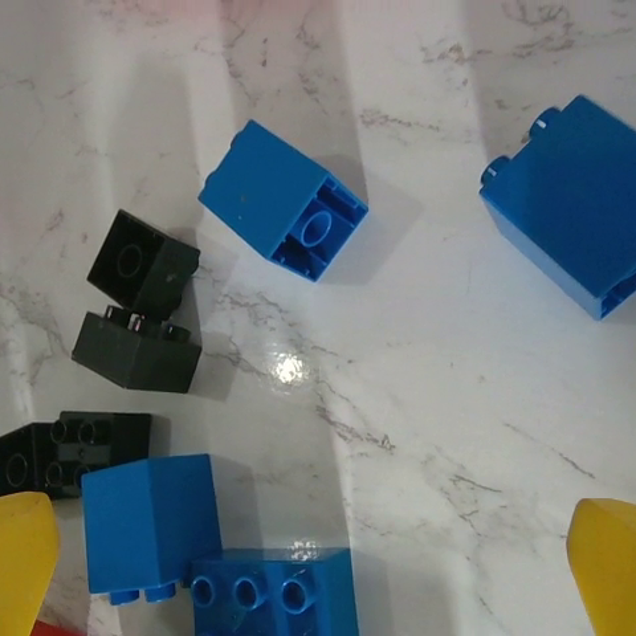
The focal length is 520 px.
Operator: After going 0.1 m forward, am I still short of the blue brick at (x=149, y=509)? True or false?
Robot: False.
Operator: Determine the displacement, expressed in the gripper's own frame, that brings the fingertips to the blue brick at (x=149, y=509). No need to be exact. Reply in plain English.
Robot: In the gripper's frame, the offset from the fingertips to the blue brick at (x=149, y=509) is 0.05 m to the left, 0.05 m down and 0.05 m forward.
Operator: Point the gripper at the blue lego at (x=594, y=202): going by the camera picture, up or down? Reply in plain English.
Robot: Pointing the TCP at the blue lego at (x=594, y=202) means moving it in the image up.
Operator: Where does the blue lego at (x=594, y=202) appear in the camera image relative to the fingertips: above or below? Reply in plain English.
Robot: The blue lego at (x=594, y=202) appears above the fingertips in the camera image.
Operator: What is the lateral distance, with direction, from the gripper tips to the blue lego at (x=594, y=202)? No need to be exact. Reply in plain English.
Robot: Lining my fingers up with the blue lego at (x=594, y=202) takes a sideways move of 0.06 m to the right.
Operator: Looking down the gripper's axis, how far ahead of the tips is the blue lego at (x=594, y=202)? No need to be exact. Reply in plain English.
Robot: Measured along the approach axis, the fingertips are short of the blue lego at (x=594, y=202) by 0.05 m.
